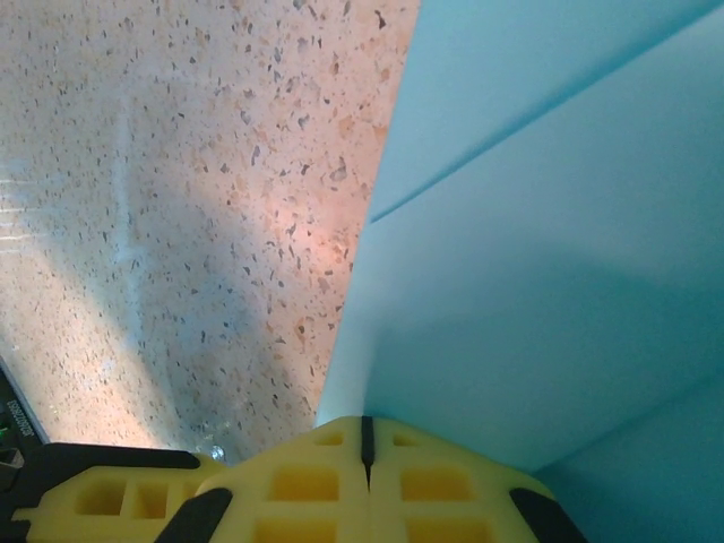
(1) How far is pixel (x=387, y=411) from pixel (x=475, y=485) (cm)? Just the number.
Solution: 2.9
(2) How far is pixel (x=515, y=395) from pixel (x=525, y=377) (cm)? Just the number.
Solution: 0.4
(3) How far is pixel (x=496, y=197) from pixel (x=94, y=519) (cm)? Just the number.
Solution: 10.6
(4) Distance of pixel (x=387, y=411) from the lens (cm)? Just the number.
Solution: 9.0
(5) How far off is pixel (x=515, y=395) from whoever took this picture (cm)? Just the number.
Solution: 7.3
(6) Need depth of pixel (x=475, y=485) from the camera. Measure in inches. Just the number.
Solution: 2.5
